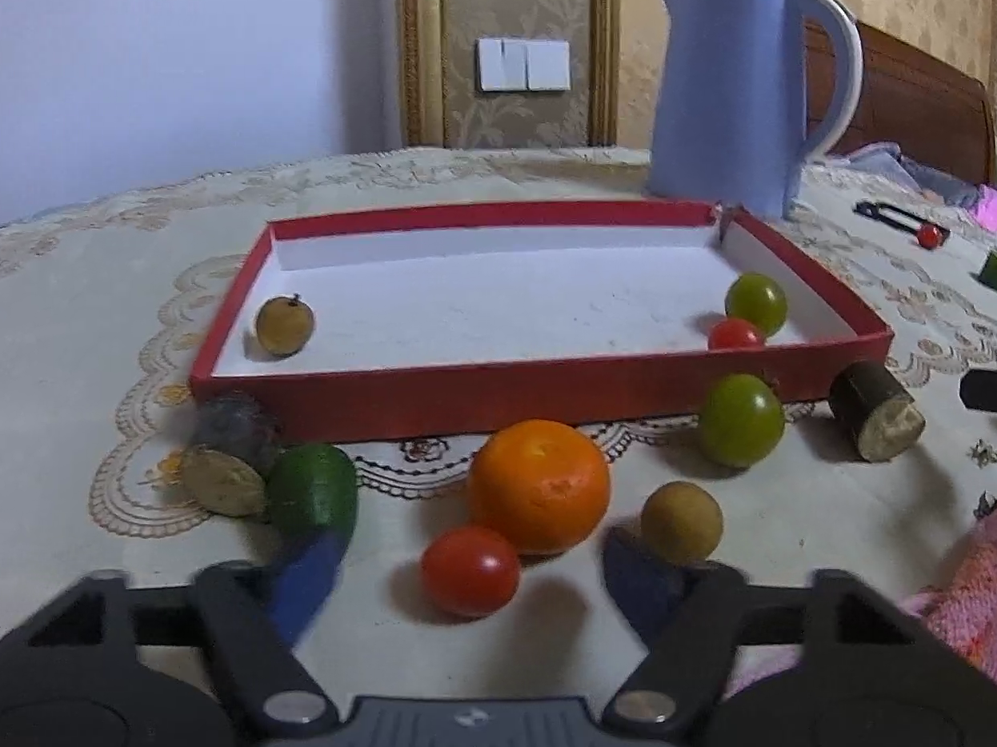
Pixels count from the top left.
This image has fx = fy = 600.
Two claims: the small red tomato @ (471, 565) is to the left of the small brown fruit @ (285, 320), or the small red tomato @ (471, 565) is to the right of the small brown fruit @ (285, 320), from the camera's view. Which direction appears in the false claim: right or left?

Left.

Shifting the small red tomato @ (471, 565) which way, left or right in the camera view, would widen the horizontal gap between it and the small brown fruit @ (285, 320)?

Right.

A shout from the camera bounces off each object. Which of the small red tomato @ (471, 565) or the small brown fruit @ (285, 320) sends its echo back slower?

The small brown fruit.

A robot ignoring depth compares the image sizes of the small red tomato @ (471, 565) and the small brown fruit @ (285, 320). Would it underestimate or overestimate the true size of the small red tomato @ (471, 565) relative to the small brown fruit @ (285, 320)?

Overestimate.

